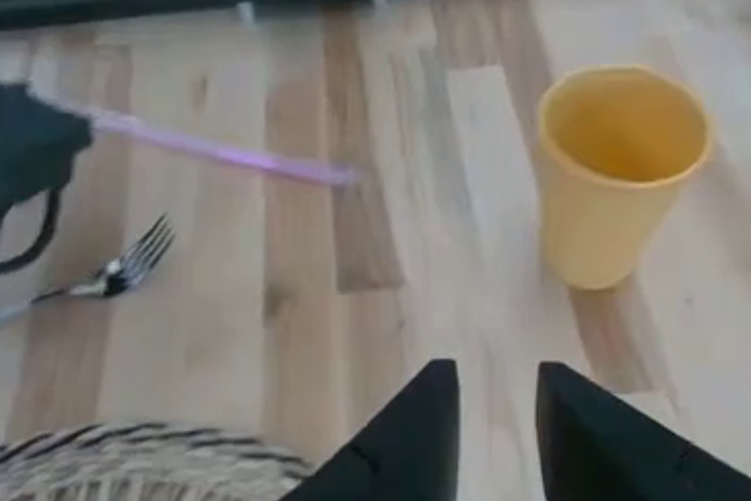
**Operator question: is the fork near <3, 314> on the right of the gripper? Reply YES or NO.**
NO

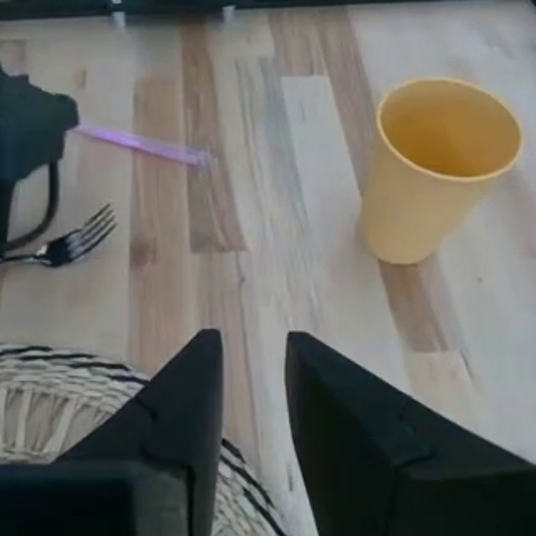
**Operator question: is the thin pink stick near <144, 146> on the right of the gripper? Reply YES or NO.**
NO

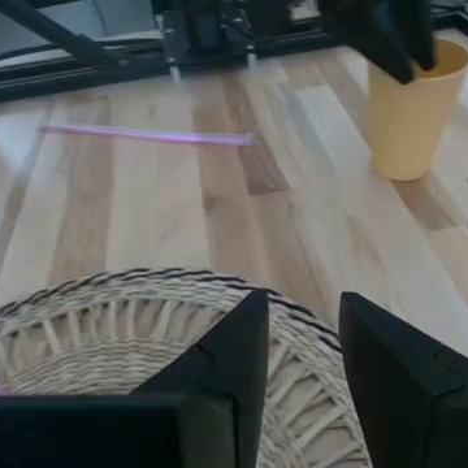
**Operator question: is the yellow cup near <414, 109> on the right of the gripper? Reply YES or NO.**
YES

